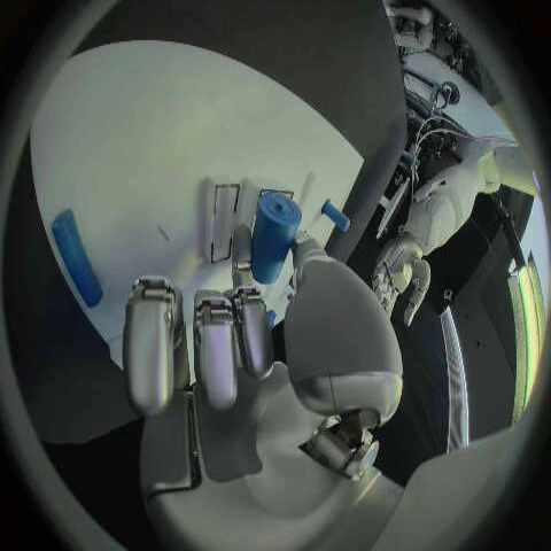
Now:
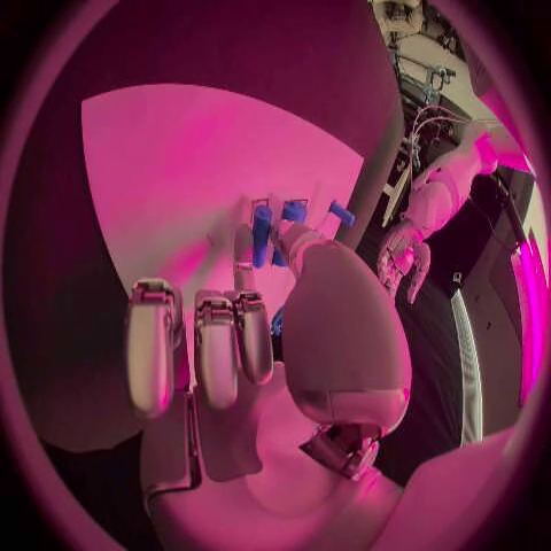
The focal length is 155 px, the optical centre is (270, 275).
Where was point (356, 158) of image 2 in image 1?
[356, 158]
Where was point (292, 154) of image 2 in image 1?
[278, 135]
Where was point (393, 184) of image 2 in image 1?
[389, 196]
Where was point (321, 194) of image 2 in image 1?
[313, 191]
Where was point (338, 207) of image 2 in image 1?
[332, 208]
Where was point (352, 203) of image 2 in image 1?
[349, 207]
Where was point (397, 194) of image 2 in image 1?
[393, 208]
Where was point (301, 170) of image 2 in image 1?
[289, 157]
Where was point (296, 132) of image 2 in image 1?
[285, 109]
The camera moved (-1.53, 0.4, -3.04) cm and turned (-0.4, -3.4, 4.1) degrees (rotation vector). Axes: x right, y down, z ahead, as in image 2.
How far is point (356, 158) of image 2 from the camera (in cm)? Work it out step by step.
Same point in image 1: (356, 158)
Lens distortion: too large to triangulate
Estimated depth ≈ 22.4 cm
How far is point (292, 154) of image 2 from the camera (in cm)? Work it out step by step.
Same point in image 1: (278, 135)
Lens distortion: too large to triangulate
Estimated depth ≈ 13.6 cm
